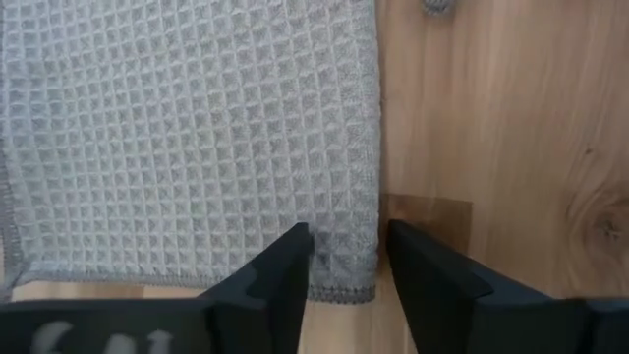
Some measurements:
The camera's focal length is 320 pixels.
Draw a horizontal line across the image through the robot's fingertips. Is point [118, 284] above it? no
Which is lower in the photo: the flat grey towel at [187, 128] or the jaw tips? the jaw tips
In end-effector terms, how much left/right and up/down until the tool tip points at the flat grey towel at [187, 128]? left 0.059 meters; up 0.033 meters
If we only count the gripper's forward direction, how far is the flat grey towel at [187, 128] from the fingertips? about 0.022 meters
